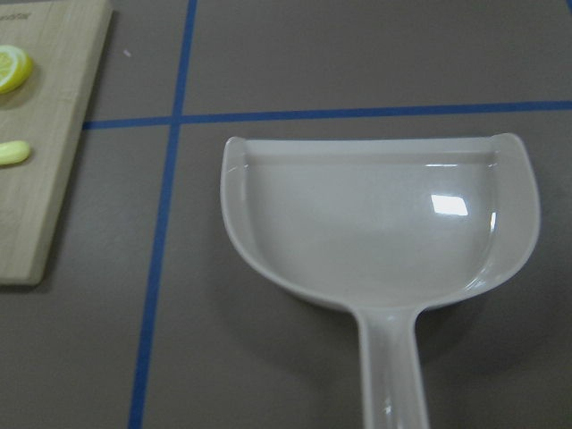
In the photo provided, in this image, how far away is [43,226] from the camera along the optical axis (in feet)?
1.136

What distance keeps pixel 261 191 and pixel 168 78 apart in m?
0.170

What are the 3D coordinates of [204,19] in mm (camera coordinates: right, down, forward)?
(-90, -216, 454)

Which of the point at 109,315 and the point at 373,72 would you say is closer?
the point at 109,315

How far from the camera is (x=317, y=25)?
43.4 centimetres

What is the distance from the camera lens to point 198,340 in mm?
310

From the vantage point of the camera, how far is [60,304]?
1.088ft

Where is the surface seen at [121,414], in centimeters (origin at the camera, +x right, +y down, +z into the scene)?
(-11.7, 14.0, 29.4)

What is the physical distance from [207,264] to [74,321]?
0.367ft

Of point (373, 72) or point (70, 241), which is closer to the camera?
point (70, 241)

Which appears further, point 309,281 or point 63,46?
point 63,46

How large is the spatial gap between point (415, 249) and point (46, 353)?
0.962ft

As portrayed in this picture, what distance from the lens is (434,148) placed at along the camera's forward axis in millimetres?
353

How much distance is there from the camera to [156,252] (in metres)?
0.343

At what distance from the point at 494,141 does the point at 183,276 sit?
0.281m

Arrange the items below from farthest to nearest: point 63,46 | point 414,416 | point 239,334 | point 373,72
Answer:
point 63,46 > point 373,72 > point 239,334 > point 414,416

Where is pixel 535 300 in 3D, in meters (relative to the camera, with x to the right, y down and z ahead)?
(0.180, 0.060, 0.299)

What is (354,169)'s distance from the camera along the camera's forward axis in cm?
35.5

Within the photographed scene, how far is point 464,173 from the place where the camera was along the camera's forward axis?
0.344m

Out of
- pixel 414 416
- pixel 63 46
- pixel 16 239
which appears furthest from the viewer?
pixel 63 46

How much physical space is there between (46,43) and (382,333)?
44.3 cm

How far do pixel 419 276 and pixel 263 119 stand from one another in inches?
7.81

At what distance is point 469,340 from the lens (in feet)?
0.959
